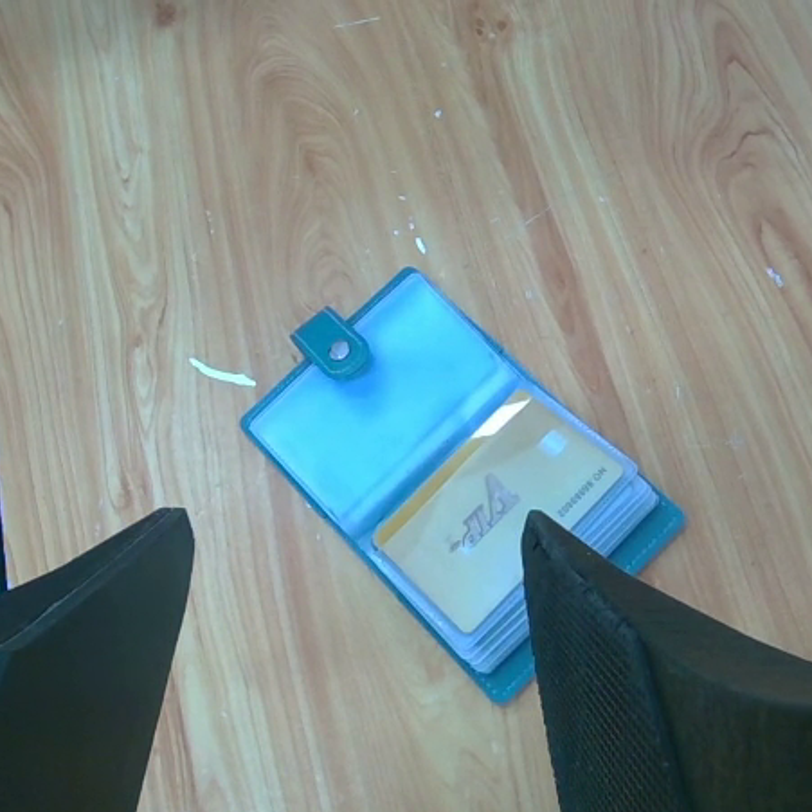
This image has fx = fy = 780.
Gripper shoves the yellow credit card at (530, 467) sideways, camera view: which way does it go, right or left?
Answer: right
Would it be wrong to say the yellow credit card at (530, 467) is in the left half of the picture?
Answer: yes
